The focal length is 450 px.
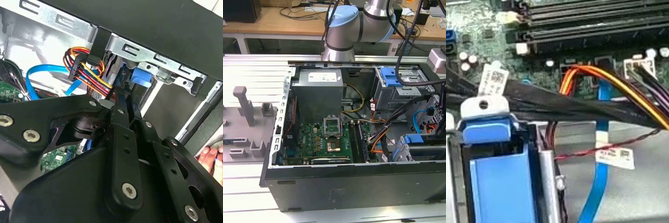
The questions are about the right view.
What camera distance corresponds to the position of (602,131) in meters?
0.260

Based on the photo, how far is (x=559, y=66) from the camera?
0.301 m

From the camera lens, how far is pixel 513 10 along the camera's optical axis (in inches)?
11.57

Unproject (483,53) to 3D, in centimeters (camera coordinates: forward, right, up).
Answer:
(30.5, -5.0, 3.9)

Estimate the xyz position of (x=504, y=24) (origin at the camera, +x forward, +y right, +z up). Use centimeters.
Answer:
(29.7, -3.4, 5.5)

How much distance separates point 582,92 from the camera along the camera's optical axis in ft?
0.969

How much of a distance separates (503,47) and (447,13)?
44 mm

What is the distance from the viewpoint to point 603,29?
30.0 centimetres

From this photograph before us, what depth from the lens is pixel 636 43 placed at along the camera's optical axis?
30.3 cm

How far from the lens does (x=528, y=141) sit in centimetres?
17.0

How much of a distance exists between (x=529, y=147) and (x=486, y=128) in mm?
20

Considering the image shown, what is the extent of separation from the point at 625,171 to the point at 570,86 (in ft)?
0.281

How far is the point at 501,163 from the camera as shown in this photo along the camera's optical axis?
16.0cm

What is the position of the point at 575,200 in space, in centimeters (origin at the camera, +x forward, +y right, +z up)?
(31.5, 1.2, -6.3)

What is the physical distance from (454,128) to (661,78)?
0.597 ft

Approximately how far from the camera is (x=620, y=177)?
31.8 cm
